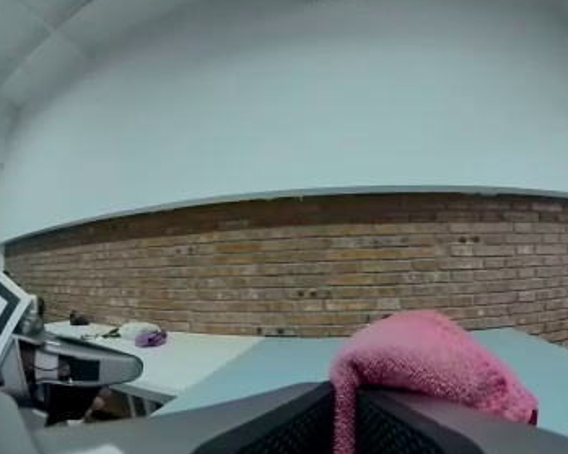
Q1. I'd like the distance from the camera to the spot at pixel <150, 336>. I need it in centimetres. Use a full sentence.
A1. The depth of the spot at pixel <150, 336> is 99.2 cm.

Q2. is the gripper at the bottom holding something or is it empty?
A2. it's holding something, with fabric draped over its fingers.

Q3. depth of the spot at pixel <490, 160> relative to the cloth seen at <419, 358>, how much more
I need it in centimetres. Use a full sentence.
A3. In this image, the spot at pixel <490, 160> is behind the cloth seen at <419, 358> by roughly 76.3 cm.

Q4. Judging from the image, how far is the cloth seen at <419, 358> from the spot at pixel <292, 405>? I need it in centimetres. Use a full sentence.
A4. From the cloth seen at <419, 358> to the spot at pixel <292, 405> it is 5.3 cm.

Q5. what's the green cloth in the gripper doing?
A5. it's pink, not green, and it's hanging over the gripper

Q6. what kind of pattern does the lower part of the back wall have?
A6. rows of bricks

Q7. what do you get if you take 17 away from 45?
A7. 45 minus 17 is 28.

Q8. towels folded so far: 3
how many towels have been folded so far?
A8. 3 towels

